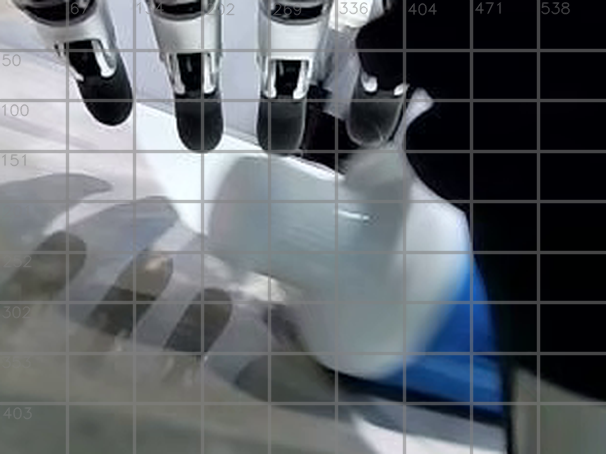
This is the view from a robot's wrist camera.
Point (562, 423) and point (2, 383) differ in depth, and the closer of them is point (562, 423).
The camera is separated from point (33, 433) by one hundred one millimetres.
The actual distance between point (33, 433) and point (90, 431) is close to ten millimetres.
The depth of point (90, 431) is one hundred six millimetres.
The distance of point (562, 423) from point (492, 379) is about ninety-one millimetres.
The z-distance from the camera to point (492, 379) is one hundred fifty-three millimetres.
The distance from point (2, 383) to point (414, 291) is ninety millimetres.
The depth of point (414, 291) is one hundred forty-four millimetres.
